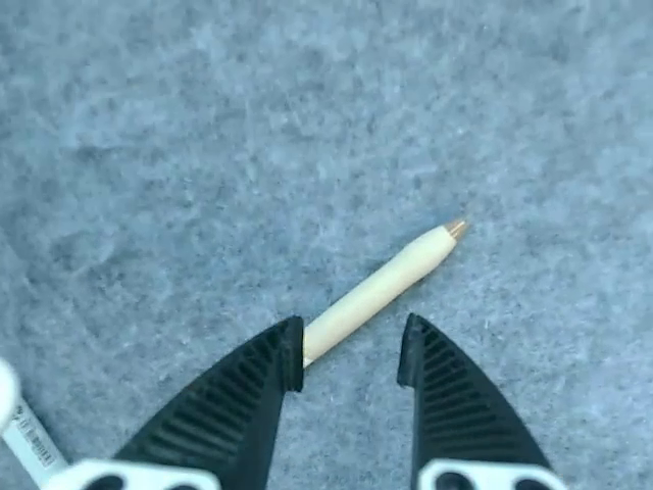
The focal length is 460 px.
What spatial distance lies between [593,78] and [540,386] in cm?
10.5

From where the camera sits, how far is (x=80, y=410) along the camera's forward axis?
180 millimetres

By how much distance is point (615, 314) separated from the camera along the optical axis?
15.5 cm

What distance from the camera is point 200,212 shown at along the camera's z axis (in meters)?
0.149

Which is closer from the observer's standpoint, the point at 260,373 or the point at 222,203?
the point at 260,373

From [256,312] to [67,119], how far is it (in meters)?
0.085

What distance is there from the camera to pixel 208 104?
13.8cm

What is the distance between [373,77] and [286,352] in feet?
0.266

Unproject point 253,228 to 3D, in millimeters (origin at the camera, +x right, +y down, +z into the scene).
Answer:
(-28, -6, 150)

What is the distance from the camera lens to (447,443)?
0.274 ft

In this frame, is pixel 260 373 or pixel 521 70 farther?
pixel 521 70

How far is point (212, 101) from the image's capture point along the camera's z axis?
0.138 metres

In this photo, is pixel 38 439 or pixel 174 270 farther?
pixel 38 439

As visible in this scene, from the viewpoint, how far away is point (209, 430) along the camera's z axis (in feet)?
0.283

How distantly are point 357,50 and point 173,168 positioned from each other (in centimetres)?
6.6

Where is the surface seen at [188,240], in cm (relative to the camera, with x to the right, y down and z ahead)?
(-5.0, -0.2, 15.3)

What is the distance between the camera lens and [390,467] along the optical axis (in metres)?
0.183

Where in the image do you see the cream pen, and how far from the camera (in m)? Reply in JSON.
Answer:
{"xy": [383, 289], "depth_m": 0.146}
